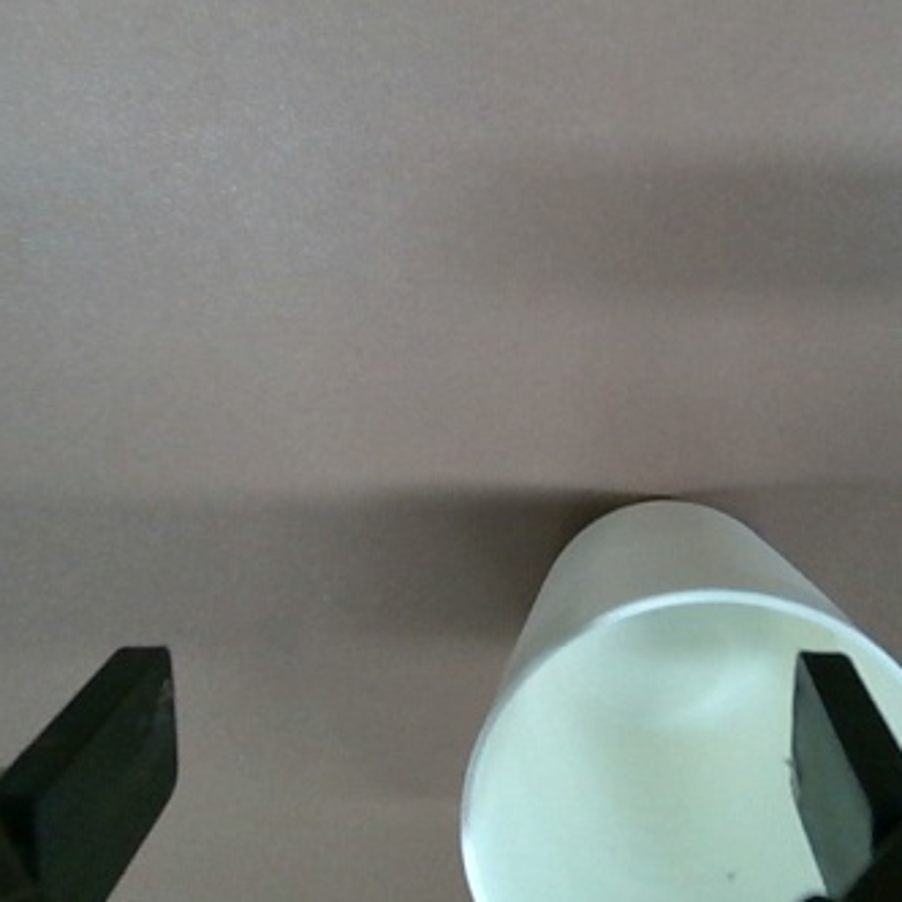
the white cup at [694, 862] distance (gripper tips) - 0.071 m
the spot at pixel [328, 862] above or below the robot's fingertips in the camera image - below
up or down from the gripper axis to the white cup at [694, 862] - down
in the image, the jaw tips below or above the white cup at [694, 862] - above
